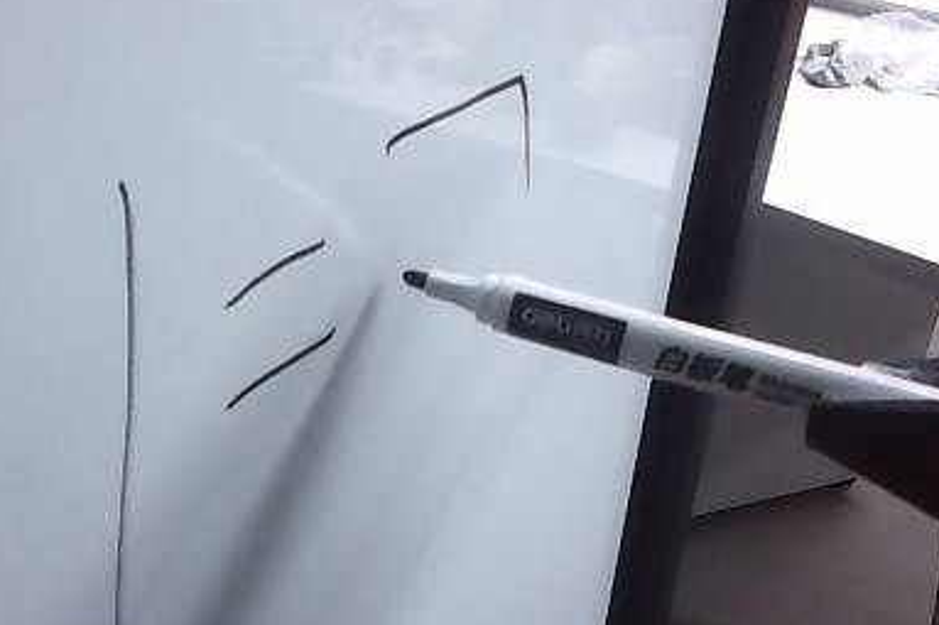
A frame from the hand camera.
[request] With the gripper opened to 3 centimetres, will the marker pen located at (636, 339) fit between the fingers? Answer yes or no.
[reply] Yes
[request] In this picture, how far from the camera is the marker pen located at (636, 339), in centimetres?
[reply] 26.8 centimetres
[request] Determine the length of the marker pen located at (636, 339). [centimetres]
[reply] 11.5 centimetres
